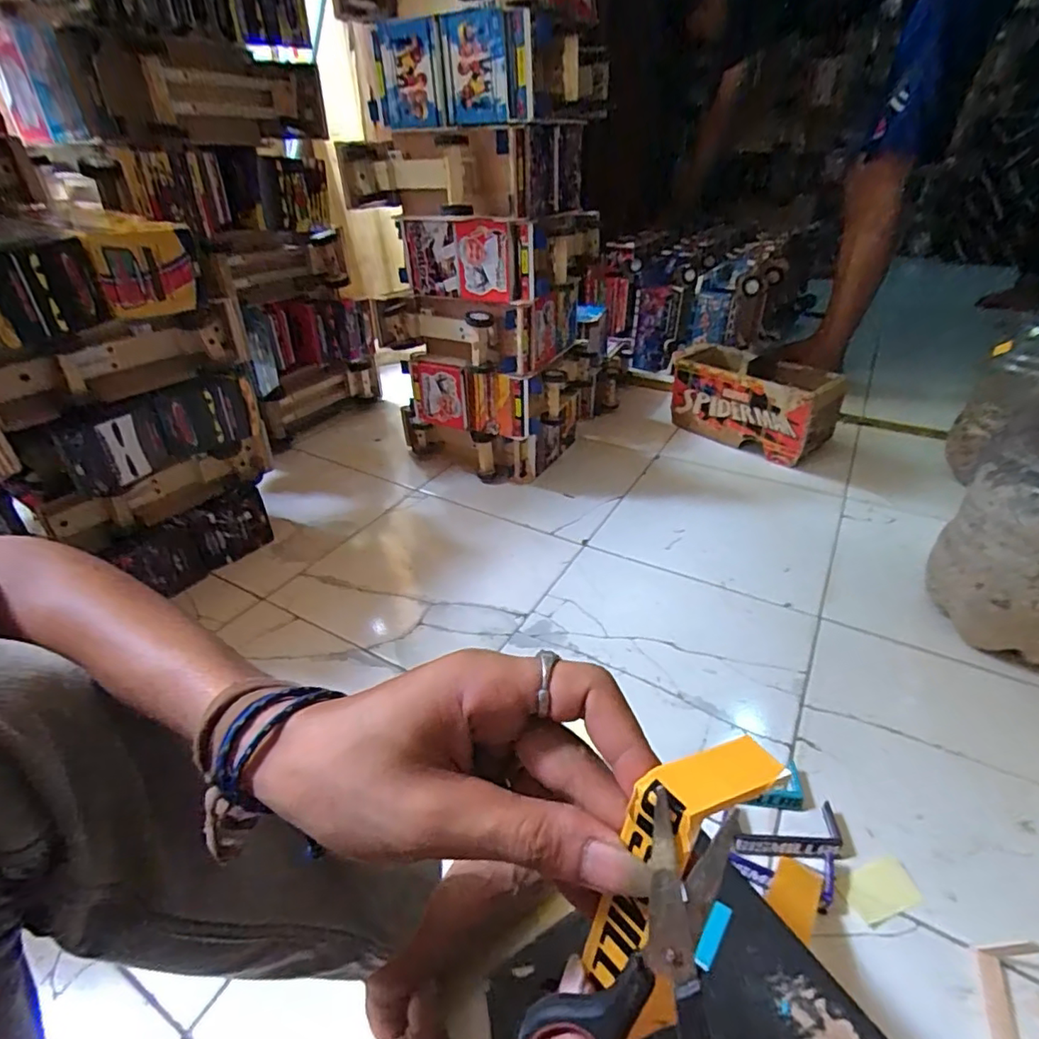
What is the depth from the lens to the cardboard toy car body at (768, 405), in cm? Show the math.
Edges: (671, 382), (836, 424)
Real span across the view ≈ 40.8 cm
Span in the image = √((836 − 671)² + (424 − 382)²) = 170 px
Focal length ≈ 560 px
Depth = focal length × real span / span in the image = 560 × 40.8 / 170 = 134.4 cm
